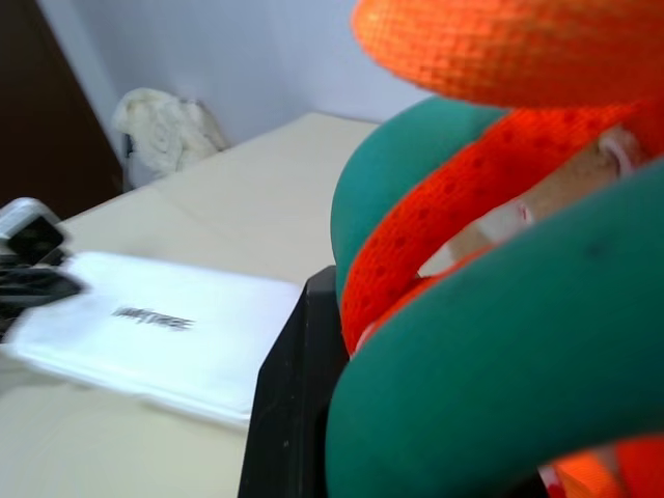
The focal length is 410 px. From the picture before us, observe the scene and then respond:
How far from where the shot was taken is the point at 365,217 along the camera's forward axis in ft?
0.22

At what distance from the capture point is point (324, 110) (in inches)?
30.66

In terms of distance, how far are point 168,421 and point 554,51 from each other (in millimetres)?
303

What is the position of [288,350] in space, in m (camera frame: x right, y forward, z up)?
(-0.006, 0.067, -0.017)

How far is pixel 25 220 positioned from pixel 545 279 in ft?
1.24

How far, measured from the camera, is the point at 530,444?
0.05 m

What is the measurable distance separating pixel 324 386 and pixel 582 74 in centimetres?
5.5

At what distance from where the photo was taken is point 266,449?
0.197 feet

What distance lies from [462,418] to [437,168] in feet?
0.11

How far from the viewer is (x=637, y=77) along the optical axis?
51 millimetres

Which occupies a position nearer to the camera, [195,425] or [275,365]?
[275,365]

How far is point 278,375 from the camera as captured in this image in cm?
6.4

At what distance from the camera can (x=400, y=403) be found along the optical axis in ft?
0.17

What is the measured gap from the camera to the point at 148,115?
100.4cm

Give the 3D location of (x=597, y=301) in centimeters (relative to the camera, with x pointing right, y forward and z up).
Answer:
(2.9, 4.3, -0.6)

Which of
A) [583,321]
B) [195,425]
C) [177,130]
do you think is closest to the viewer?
[583,321]

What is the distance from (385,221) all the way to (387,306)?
1.3cm

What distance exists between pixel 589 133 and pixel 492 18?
2.4 centimetres

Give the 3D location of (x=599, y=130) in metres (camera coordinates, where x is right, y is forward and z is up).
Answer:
(0.041, 0.060, 0.018)

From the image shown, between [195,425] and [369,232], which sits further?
[195,425]

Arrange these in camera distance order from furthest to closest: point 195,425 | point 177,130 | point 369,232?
point 177,130 > point 195,425 > point 369,232

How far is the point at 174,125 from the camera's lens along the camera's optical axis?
3.202 ft

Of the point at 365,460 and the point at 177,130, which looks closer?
the point at 365,460
